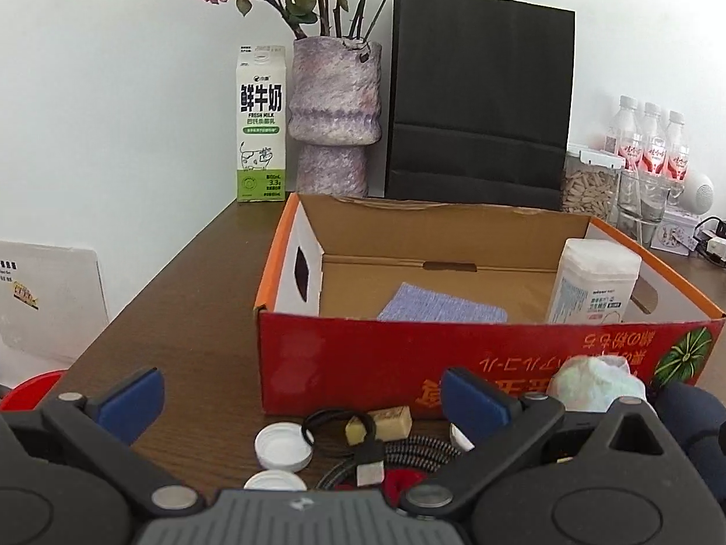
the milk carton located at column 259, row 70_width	6.9 cm
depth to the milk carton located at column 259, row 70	56.8 cm
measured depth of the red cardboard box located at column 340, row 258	43.6 cm
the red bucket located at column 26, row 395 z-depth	83.9 cm
